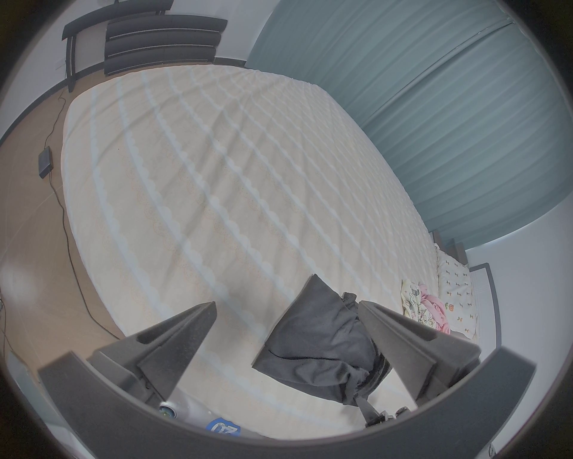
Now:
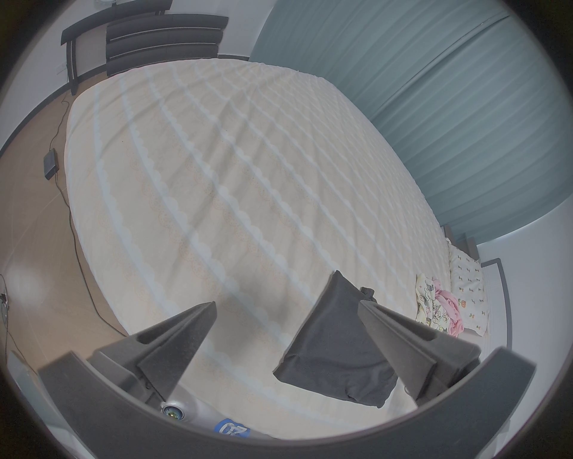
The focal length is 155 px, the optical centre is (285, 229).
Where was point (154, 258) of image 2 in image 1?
[149, 264]
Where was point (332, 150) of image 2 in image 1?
[321, 160]
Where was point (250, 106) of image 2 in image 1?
[243, 115]
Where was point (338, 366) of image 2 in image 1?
[322, 367]
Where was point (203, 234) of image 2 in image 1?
[195, 242]
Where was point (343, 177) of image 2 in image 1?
[331, 187]
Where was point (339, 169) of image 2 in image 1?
[327, 179]
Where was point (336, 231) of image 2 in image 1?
[321, 239]
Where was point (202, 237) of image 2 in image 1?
[194, 245]
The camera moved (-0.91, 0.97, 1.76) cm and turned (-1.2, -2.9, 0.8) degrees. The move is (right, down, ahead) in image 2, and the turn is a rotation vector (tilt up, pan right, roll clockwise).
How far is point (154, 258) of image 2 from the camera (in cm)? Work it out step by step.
In image 1: (149, 264)
Lens distortion: too large to triangulate
Estimated depth ≈ 15.5 cm
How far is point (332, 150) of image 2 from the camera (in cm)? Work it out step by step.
In image 1: (321, 160)
Lens distortion: too large to triangulate
Estimated depth ≈ 42.6 cm
